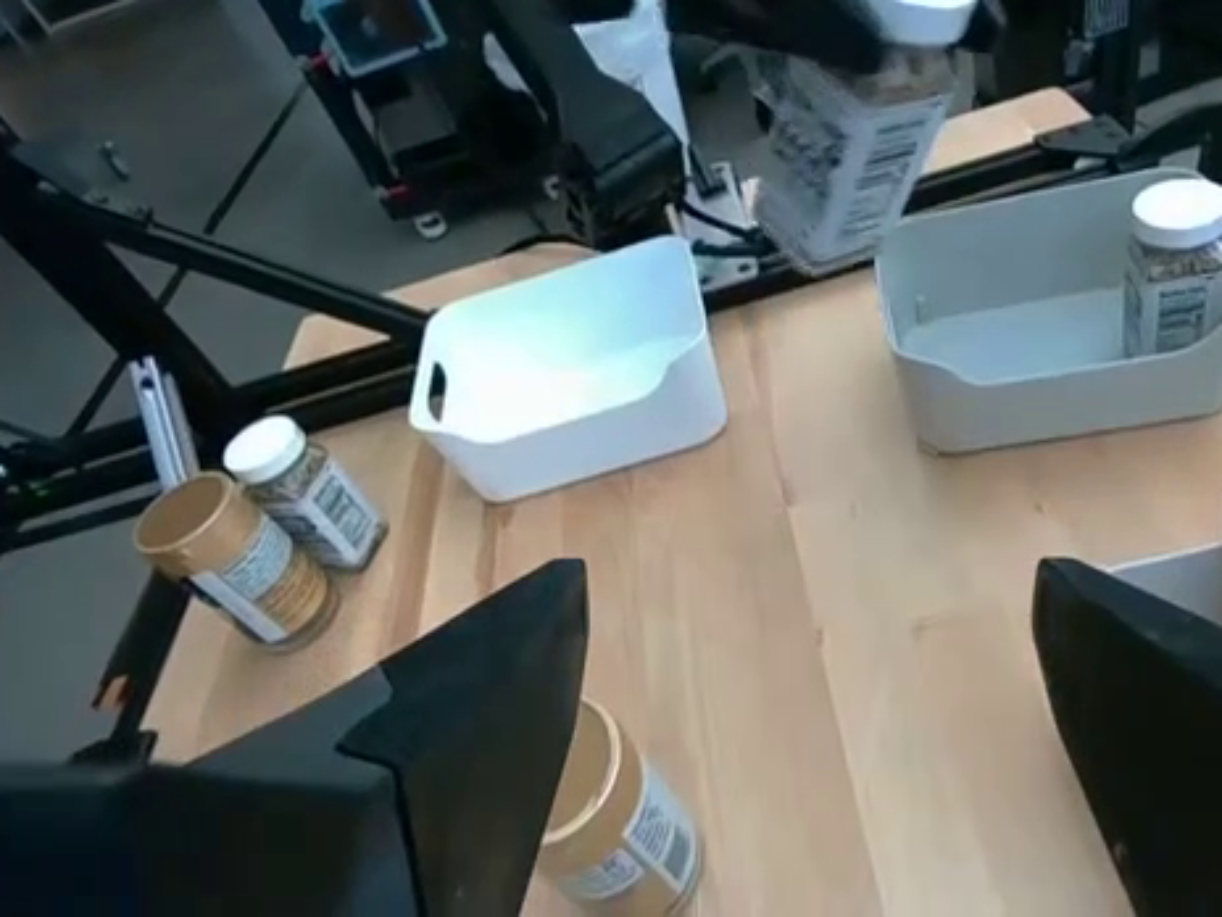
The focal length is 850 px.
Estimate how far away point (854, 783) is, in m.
0.384
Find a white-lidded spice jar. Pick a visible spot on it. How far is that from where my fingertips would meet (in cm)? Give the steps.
Where the fingertips would meet: at (812, 592), depth: about 10.9 cm
White-lidded spice jar: at (285, 467), depth: about 50.4 cm
Forward = object depth - fingertip depth = 50.4 - 10.9 = 39.5 cm
Right of the fingertips: about -27.6 cm
Down from the fingertips: about -0.6 cm
Distance = sqrt(forward^2 + right^2 + down^2) = sqrt(39.5^2 + (-27.6)^2 + (-0.6)^2) = 48.2 cm
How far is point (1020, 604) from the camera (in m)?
0.423
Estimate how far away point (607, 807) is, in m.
0.296
